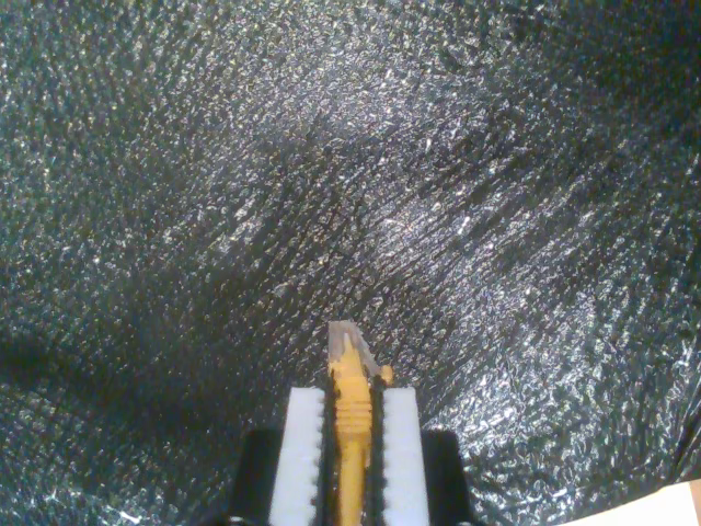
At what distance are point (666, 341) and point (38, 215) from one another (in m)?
0.323

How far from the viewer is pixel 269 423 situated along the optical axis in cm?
22.2

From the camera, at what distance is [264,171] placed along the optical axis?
0.343m

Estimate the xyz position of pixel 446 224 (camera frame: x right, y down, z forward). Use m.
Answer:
(0.045, -0.019, 0.340)

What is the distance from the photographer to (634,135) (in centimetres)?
33.8

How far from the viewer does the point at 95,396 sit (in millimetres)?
340

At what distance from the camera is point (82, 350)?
0.342 m

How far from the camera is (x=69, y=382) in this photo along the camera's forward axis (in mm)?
340

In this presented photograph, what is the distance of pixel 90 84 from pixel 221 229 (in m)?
0.099

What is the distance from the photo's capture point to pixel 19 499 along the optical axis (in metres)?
0.338

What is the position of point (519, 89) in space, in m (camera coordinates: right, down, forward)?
(0.081, -0.087, 0.339)

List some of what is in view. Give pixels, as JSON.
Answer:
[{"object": "cable", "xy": [351, 379]}]

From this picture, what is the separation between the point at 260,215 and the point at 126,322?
0.087 metres

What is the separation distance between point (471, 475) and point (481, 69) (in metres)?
0.205

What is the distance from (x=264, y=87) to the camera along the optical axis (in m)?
0.342
